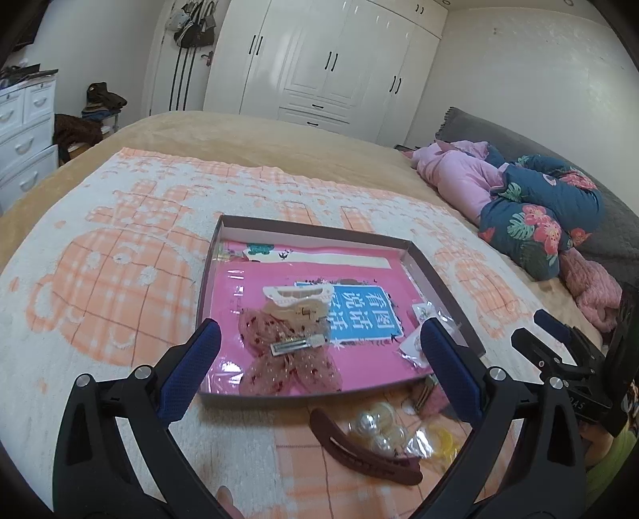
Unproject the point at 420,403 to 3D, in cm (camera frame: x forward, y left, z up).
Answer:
(18.7, -9.5, -14.1)

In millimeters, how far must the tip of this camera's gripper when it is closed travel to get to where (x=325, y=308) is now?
110

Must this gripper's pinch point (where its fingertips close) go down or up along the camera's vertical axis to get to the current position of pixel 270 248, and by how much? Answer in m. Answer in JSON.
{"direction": "up", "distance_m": 0.043}

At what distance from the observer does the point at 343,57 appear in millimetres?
1947

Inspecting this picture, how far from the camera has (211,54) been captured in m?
1.93

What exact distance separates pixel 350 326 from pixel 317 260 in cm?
11.2

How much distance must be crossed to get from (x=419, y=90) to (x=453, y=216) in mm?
2521

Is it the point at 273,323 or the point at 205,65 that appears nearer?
the point at 273,323

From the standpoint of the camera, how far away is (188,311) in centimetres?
21.2

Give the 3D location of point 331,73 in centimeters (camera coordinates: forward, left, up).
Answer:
(204.9, -12.4, 187.7)

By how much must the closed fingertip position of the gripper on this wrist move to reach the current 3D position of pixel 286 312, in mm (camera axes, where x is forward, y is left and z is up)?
(95, 30, -20)

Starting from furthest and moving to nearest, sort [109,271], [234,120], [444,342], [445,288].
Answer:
1. [234,120]
2. [445,288]
3. [109,271]
4. [444,342]

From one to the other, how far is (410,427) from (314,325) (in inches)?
5.37

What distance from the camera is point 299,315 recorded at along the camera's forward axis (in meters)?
0.23

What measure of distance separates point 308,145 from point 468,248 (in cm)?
71.4

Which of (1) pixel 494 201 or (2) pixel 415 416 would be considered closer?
(2) pixel 415 416

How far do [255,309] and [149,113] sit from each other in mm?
3371

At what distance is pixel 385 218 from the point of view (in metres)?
0.50

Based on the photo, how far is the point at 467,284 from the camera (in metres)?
0.40

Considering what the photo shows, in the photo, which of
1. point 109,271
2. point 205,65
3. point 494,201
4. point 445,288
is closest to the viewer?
point 109,271

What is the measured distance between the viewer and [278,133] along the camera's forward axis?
1.02 m

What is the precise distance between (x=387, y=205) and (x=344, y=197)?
0.14 m

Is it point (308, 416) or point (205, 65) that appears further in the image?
point (205, 65)

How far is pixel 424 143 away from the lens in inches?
93.64

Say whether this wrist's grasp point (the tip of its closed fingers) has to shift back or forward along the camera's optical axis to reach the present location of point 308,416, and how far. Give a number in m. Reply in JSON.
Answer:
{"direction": "forward", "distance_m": 0.035}

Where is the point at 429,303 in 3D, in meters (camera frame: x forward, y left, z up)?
(0.305, -0.149, -0.066)

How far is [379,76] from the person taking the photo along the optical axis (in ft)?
7.01
